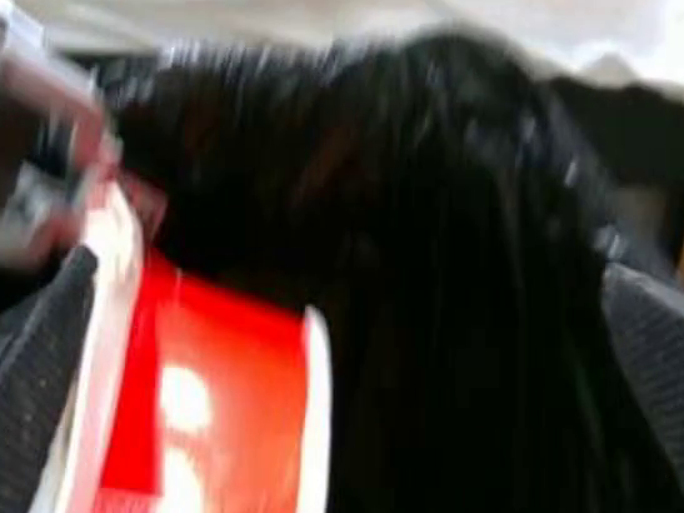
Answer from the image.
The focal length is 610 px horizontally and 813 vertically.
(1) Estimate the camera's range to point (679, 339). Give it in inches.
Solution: 4.1 in
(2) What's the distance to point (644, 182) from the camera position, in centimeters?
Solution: 111.9 cm
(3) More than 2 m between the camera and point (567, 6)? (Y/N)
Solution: N
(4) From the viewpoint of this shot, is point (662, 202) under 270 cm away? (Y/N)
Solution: Y
